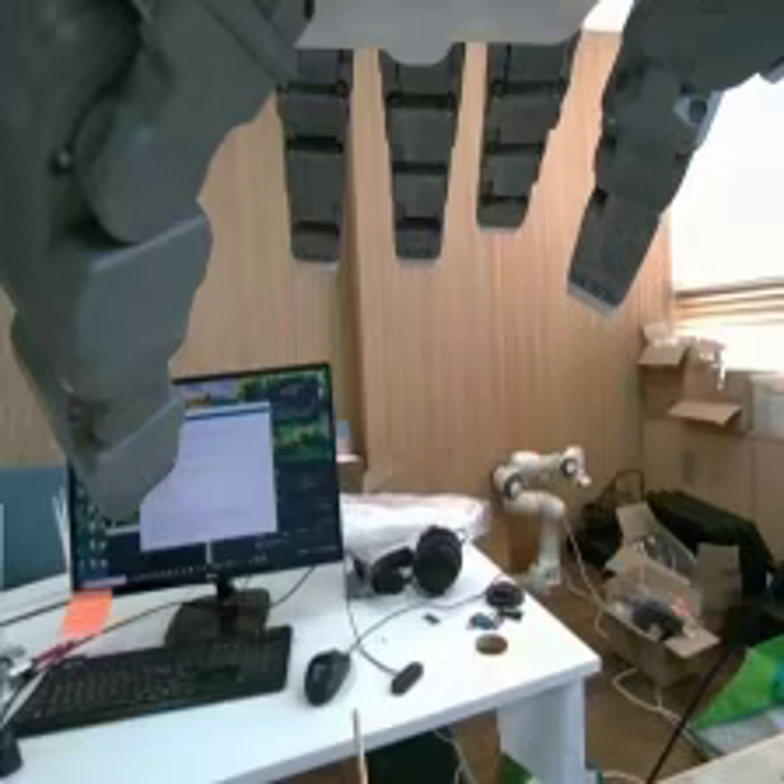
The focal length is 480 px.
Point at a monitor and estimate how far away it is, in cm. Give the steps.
Pixel: (211, 481)
Endpoints: (70, 503), (335, 484)
Size in pixels = sqrt((335 - 70)^2 + (503 - 484)^2) = 266 px
True size ≈ 53.1 cm
Distance from the camera = focal length * true size / size in pixels = 480 * 53.1 / 266 = 95.8 cm
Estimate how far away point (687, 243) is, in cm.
310.1
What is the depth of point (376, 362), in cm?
258.9
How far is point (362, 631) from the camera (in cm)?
93.4
